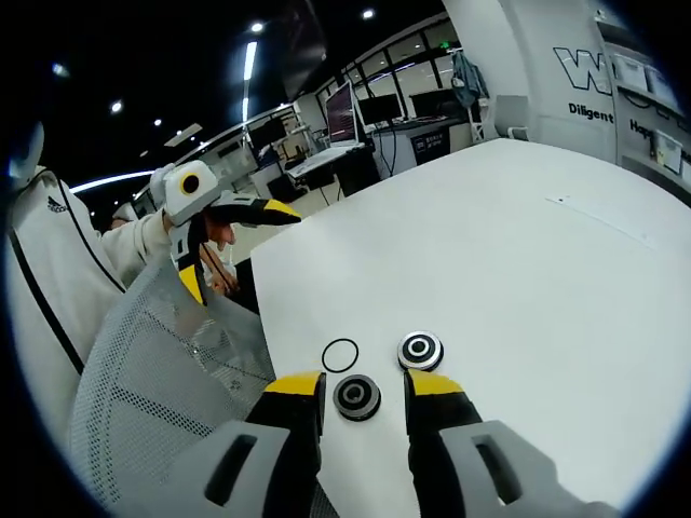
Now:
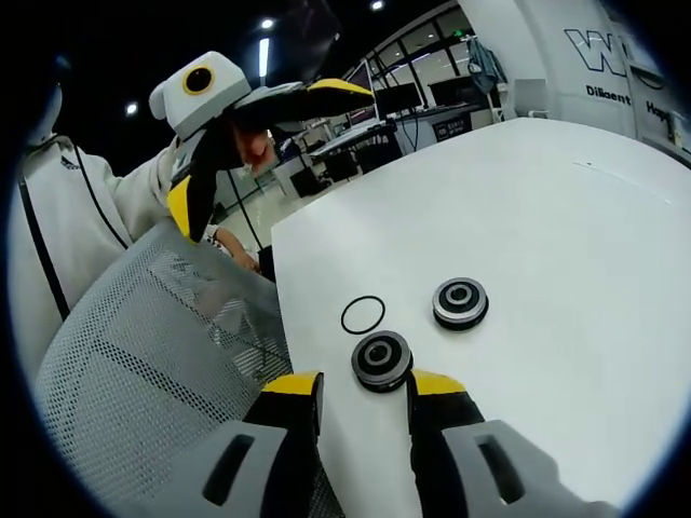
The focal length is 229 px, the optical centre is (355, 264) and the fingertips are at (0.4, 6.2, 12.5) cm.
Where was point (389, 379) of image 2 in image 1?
[364, 412]
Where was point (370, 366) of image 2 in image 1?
[348, 403]
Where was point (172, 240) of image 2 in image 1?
[164, 278]
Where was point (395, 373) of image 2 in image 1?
[368, 408]
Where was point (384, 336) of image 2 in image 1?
[358, 379]
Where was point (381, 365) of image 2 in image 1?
[356, 403]
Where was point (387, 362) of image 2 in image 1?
[360, 400]
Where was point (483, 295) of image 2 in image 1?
[439, 347]
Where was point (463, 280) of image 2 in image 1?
[423, 333]
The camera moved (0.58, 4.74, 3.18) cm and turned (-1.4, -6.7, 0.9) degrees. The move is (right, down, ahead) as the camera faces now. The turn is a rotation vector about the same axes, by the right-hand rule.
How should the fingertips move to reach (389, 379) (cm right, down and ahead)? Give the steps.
Same point in image 1: (364, 412)
Lens distortion: too large to triangulate
Estimated depth ≈ 13.1 cm
Right of the camera ≈ 2.2 cm
Down from the camera ≈ 7.3 cm
Offset = (right, down, depth) − fingertips = (2.2, 7.3, 13.1) − (0.4, 6.2, 12.5) = (1.8, 1.1, 0.6) cm
Between the fingers? maybe
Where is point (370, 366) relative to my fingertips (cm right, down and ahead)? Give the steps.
Same point in image 1: (348, 403)
Lens distortion: too large to triangulate
Estimated depth ≈ 14.0 cm
Right of the camera ≈ 1.0 cm
Down from the camera ≈ 6.7 cm
Offset = (right, down, depth) − fingertips = (1.0, 6.7, 14.0) − (0.4, 6.2, 12.5) = (0.6, 0.5, 1.5) cm
Between the fingers? maybe
